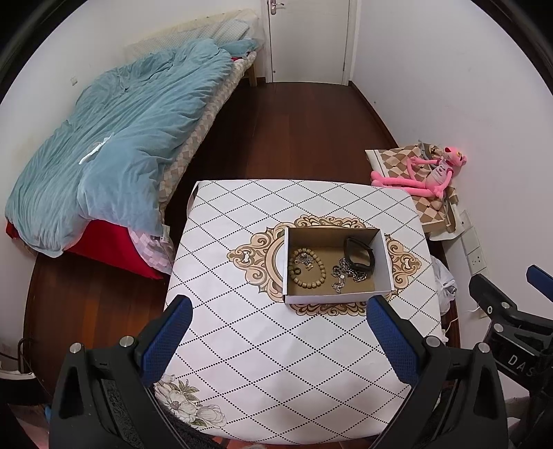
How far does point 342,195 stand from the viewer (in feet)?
1.593

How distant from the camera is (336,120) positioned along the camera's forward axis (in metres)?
1.456

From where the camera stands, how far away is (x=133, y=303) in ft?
2.557

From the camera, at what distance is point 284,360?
314mm

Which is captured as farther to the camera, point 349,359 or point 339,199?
point 339,199

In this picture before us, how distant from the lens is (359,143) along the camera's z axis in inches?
51.23

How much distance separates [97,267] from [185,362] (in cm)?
100.8

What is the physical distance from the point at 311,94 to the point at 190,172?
56.06 inches

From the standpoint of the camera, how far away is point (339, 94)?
175.5cm

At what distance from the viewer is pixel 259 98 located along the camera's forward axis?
66.71 inches

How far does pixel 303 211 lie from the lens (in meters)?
0.466

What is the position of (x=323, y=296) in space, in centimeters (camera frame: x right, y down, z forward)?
(6.7, 9.2, 30.1)

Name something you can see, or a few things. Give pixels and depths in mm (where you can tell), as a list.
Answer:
- pink plush toy [427,171]: 797 mm
- black band [359,254]
- tangled silver chain [349,272]
- cardboard box [337,301]
- blue quilt [121,138]: 411 mm
- wooden bead bracelet [308,268]

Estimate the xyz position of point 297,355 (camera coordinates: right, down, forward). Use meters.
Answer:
(0.033, 0.206, 0.317)

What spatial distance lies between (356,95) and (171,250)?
87.34 inches

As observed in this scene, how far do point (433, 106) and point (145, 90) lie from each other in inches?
60.96

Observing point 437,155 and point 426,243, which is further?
point 437,155

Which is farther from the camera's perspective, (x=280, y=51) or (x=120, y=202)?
(x=280, y=51)
